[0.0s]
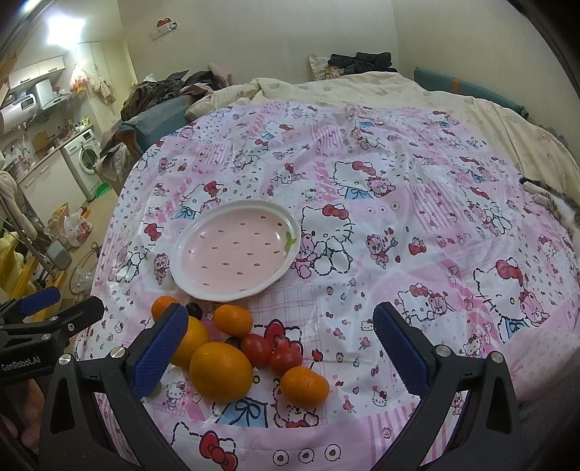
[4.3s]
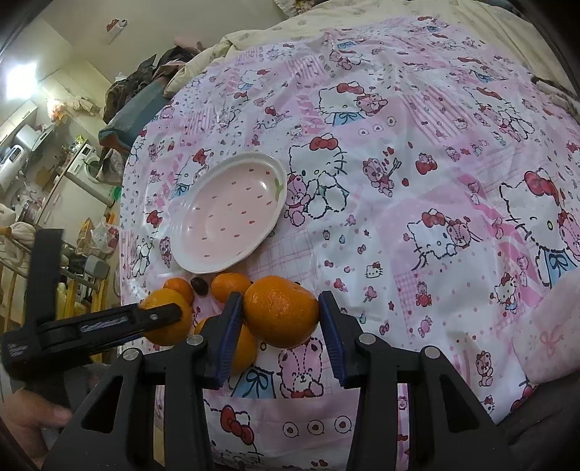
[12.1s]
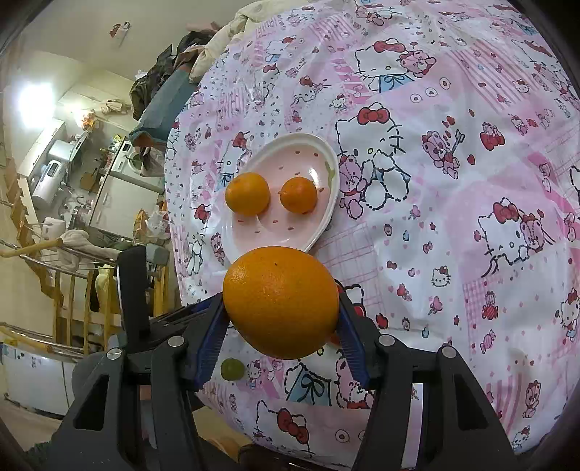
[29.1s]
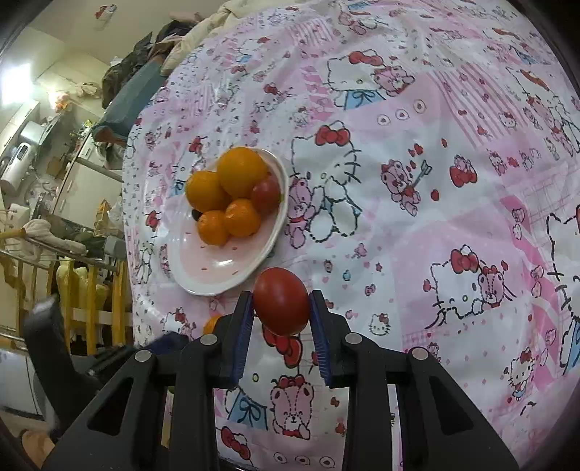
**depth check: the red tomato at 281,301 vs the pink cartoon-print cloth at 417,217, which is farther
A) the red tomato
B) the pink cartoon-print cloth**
B) the pink cartoon-print cloth

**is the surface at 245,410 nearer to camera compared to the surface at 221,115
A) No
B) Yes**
B) Yes

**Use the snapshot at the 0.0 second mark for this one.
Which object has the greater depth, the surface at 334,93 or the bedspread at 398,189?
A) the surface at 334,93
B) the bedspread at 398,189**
A) the surface at 334,93

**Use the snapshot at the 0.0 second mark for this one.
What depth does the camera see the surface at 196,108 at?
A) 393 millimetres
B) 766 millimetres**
B) 766 millimetres

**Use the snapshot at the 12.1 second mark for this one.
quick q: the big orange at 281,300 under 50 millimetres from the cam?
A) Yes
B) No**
B) No

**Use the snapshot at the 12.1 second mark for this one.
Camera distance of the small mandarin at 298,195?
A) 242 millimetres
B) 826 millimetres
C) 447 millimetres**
A) 242 millimetres

